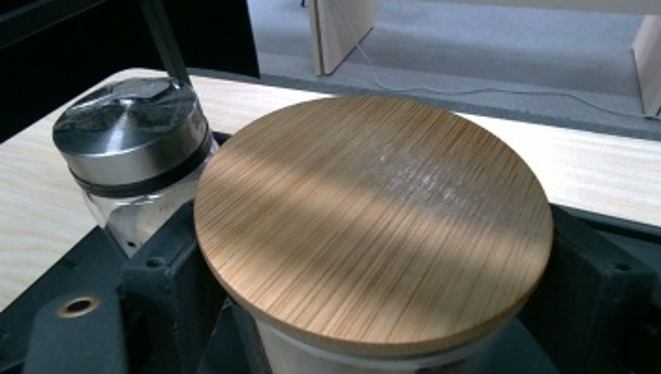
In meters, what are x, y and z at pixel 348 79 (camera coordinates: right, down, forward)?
(0.075, -0.451, 1.724)

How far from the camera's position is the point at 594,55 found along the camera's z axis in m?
1.730

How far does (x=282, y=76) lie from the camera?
174.2 cm

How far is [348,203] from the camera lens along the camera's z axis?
0.065 m

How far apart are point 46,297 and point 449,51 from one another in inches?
74.37

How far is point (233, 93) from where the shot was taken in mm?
405

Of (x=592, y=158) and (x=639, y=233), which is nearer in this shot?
(x=639, y=233)

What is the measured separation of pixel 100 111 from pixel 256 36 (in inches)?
81.73

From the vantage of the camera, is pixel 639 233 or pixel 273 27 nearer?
pixel 639 233

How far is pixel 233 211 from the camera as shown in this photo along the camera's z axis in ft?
0.211

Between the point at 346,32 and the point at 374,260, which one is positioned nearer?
the point at 374,260

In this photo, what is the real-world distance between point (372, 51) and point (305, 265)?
1.962 metres

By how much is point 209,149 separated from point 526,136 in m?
0.252

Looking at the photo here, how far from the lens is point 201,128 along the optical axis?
16.1 cm

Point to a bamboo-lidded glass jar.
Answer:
(374, 220)

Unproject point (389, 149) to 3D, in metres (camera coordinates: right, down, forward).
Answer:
(0.011, -0.007, 0.075)

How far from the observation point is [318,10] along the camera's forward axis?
60.57 inches

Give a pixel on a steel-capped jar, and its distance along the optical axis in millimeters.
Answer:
[132,141], 142 millimeters

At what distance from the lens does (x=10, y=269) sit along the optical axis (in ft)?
0.836
